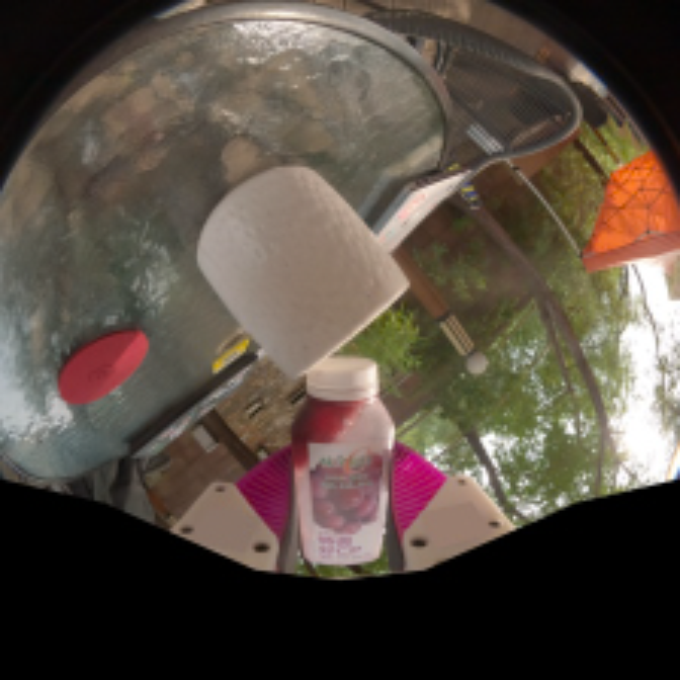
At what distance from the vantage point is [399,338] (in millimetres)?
623

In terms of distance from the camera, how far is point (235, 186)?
0.128 meters

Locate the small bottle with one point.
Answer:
(341,462)

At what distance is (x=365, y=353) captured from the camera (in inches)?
24.58

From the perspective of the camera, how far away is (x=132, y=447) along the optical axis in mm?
340

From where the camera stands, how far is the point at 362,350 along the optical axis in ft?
2.048

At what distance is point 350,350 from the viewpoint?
638mm

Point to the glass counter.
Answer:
(122,214)

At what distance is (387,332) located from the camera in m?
0.617
